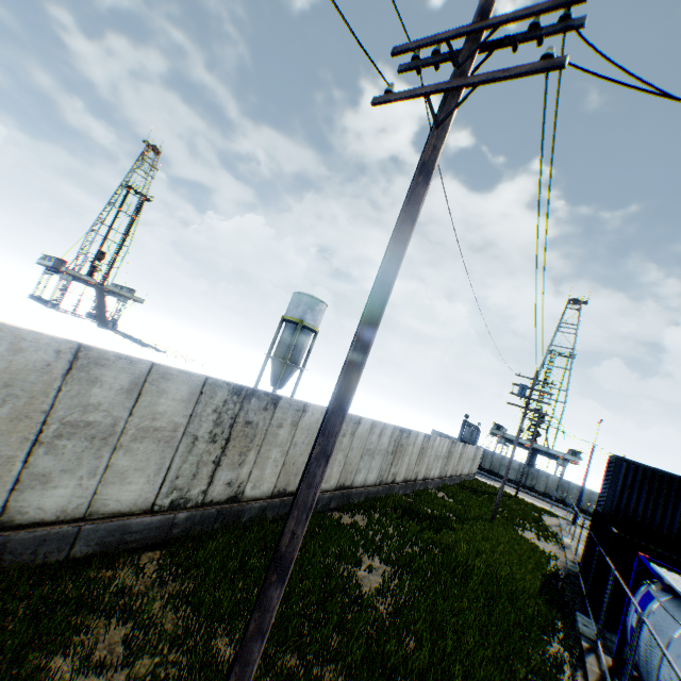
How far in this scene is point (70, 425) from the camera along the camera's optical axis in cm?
549

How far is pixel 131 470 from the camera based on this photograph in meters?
6.46

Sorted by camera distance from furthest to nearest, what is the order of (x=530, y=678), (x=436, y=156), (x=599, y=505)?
(x=599, y=505) → (x=530, y=678) → (x=436, y=156)

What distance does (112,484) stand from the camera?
6.23m

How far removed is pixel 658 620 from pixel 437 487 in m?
18.2

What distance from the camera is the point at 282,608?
6664 millimetres

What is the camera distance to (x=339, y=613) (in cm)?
673

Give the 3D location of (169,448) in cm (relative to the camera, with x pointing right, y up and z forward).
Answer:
(-351, -222, 700)

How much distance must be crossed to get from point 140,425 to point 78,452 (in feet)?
3.28

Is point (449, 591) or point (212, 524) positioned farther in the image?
point (449, 591)

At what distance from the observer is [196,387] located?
7.18 metres

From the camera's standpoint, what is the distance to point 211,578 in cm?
662

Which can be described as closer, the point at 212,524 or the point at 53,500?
the point at 53,500

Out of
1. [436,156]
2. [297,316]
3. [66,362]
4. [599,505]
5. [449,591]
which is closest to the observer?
[436,156]

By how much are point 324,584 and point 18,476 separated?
650 cm

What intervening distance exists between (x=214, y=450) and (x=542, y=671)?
362 inches

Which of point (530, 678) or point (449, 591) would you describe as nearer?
point (530, 678)

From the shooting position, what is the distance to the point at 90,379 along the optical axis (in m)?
5.57

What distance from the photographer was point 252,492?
9.30 metres

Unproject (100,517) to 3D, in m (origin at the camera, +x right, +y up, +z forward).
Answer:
(-4.36, -3.22, 6.19)

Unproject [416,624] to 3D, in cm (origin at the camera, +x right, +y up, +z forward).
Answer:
(173, -646, 776)

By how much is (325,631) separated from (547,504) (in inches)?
1857

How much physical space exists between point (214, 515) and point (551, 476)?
174 feet
